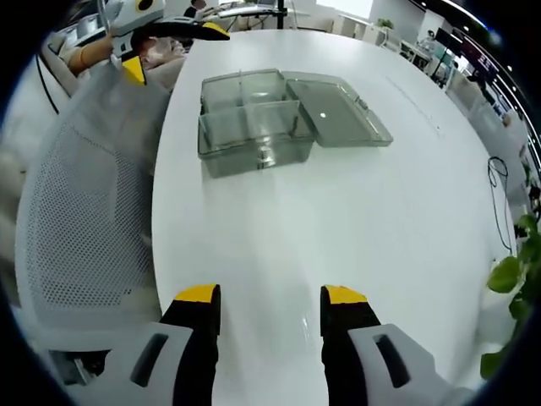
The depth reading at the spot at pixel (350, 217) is 17.5 centimeters.
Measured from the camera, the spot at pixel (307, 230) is 17.0 centimeters away.
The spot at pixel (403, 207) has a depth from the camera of 18.1 centimeters.
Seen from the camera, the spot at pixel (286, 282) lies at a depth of 15.1 centimeters.
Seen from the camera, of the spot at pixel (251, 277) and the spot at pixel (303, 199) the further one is the spot at pixel (303, 199).
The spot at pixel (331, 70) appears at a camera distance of 30.9 centimeters.
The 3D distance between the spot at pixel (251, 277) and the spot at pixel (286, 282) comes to 3.2 centimeters.
